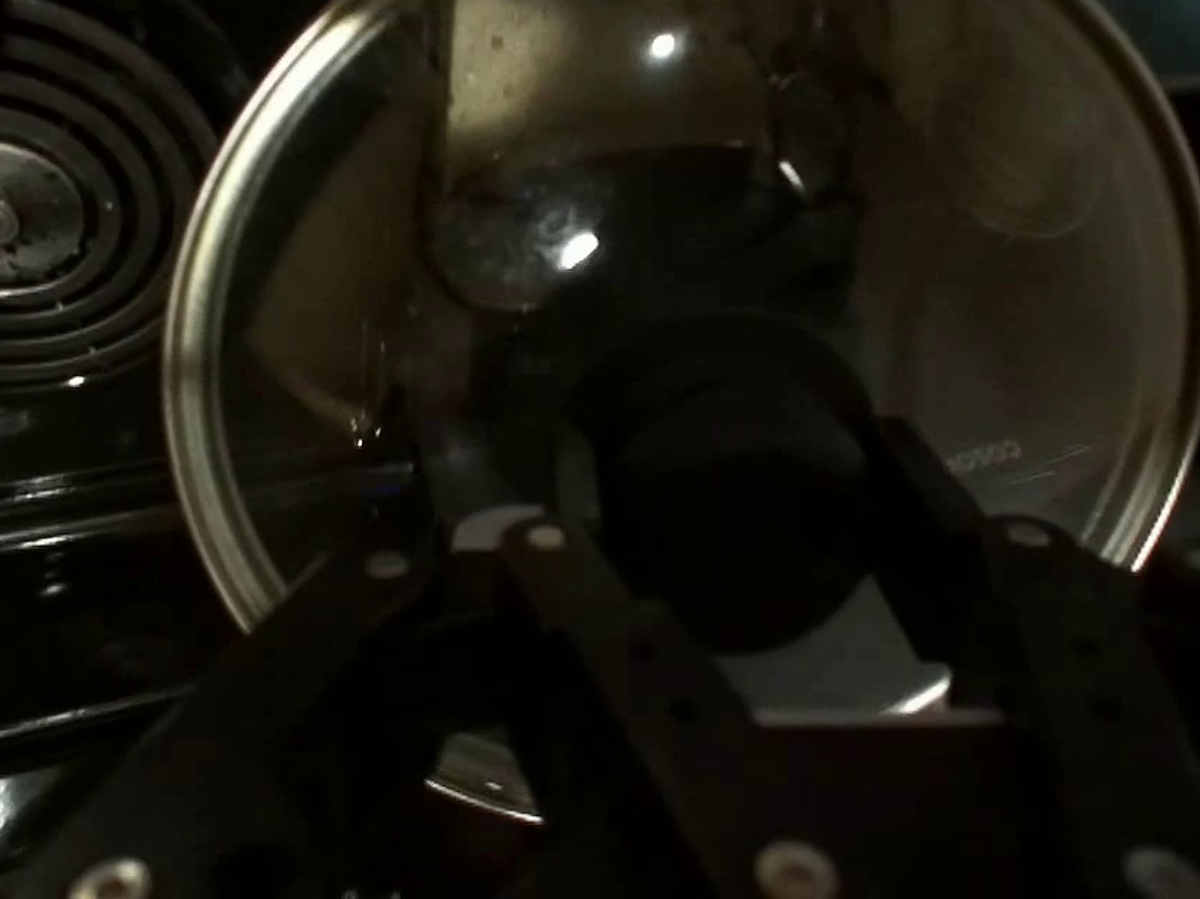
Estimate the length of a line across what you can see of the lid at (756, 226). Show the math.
Real size ≈ 17.8 cm
Opposite edges: (180, 267), (1199, 195)
Apparent size = √((1199 - 180)² + (267 - 195)²) = 1022 px
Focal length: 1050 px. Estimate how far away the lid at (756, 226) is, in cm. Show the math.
Depth = focal length · real size / apparent size = 1050 · 17.8 / 1022 = 18.3 cm
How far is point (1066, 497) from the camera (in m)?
0.205
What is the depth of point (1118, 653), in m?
0.096
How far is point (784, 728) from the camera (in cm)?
9.6
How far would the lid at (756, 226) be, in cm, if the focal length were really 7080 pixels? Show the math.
Depth = focal length · real size / apparent size = 7080 · 17.8 / 1022 = 123.3 cm
